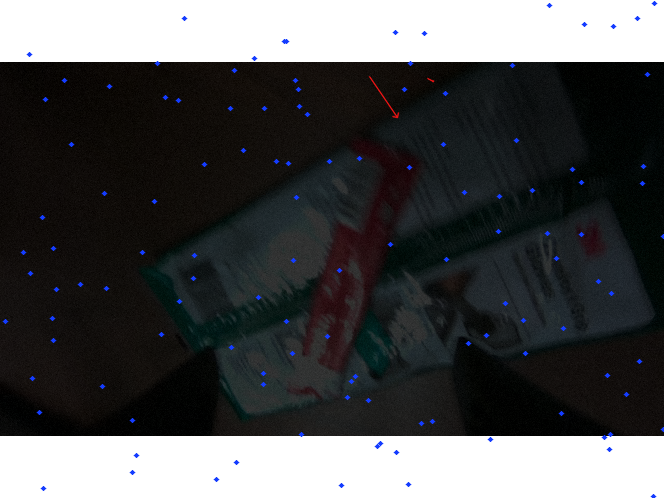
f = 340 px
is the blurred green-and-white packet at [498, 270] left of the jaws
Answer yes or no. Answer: No.
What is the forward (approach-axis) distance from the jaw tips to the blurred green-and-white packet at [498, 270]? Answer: About 67 millimetres.
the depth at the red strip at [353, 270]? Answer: About 179 millimetres.
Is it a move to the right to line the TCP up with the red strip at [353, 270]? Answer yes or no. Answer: Yes.
